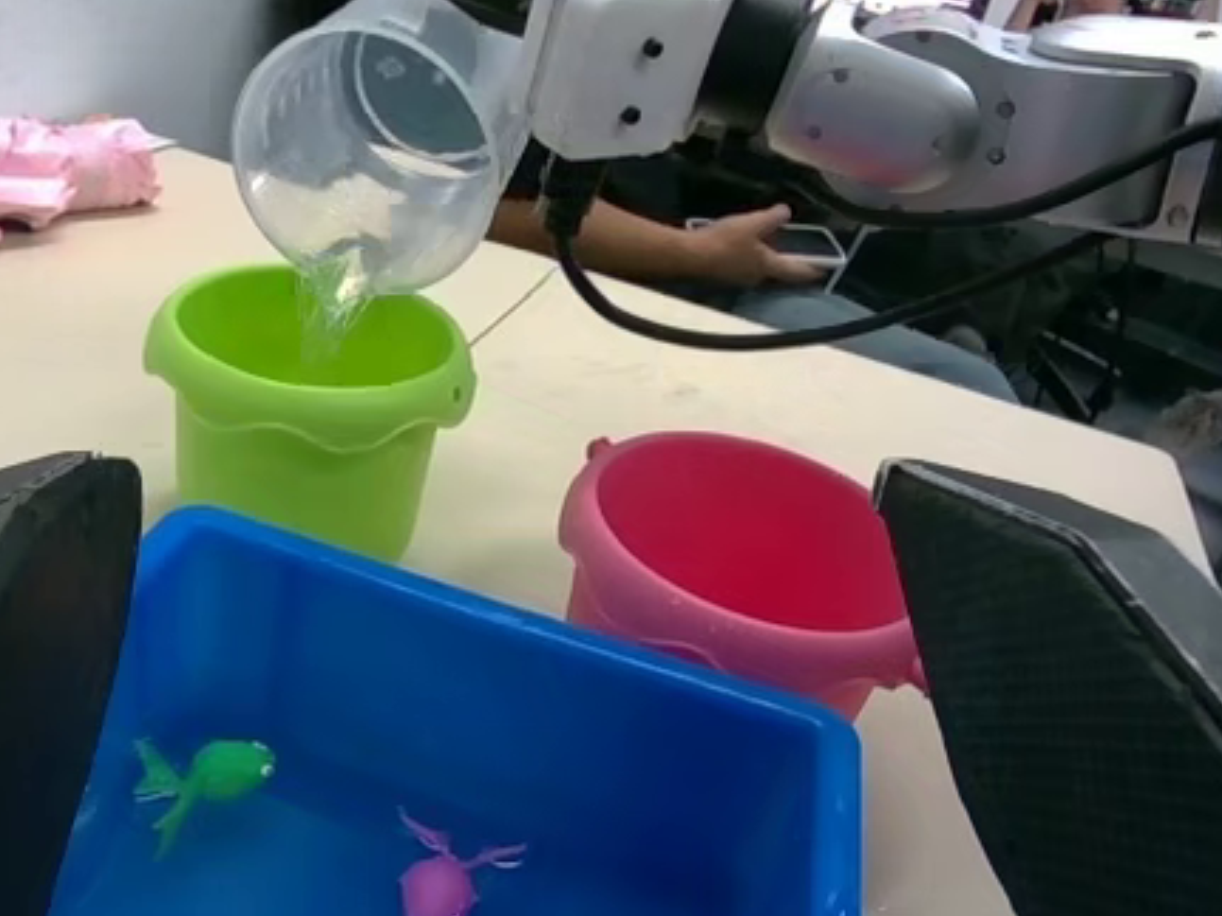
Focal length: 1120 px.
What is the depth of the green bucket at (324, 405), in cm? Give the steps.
Physical span ≈ 9.7 cm
Edges: (146, 353), (432, 437)
Span in pixels = √((432 − 146)² + (437 − 353)²) = 298 px
Depth = focal length × physical span ÷ span in pixels = 1120 × 9.7 ÷ 298 = 36.5 cm
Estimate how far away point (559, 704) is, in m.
0.285
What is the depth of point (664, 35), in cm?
28.8
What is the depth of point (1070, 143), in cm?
29.8
